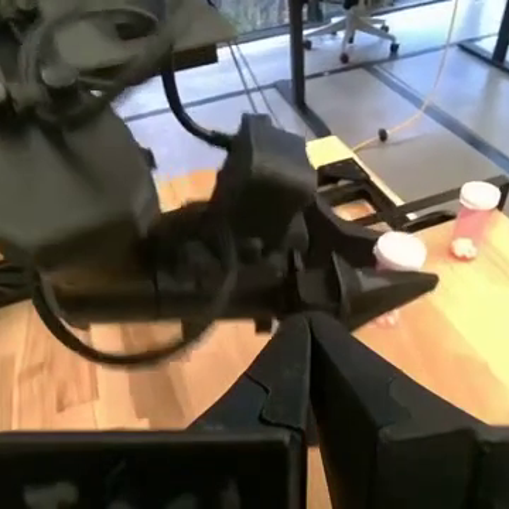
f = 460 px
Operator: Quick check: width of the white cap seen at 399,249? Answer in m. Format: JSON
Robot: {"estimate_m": 0.028}
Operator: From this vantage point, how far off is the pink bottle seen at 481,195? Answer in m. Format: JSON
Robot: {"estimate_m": 0.331}
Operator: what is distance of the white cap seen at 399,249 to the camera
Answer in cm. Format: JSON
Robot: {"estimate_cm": 24.8}
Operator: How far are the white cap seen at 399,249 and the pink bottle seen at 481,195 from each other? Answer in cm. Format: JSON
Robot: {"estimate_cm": 12.5}
